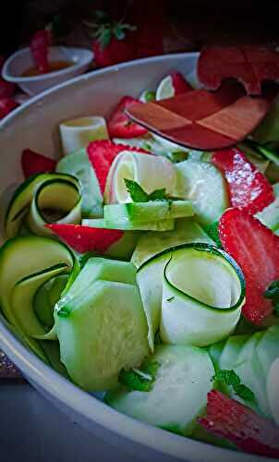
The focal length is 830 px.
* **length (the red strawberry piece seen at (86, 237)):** 3.4 cm
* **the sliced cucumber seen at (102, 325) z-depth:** 32.9 cm
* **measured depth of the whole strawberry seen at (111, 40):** 57.1 cm
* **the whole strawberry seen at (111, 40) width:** 3.3 cm
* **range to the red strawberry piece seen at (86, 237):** 38.9 cm
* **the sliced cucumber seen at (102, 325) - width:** 3.6 cm
